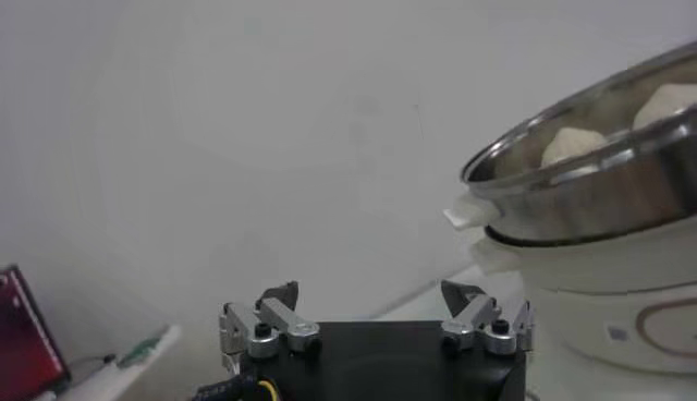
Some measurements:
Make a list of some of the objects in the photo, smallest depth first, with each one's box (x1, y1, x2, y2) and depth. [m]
- green object: [117, 326, 170, 369]; 0.541 m
- red screen monitor: [0, 266, 70, 401]; 0.641 m

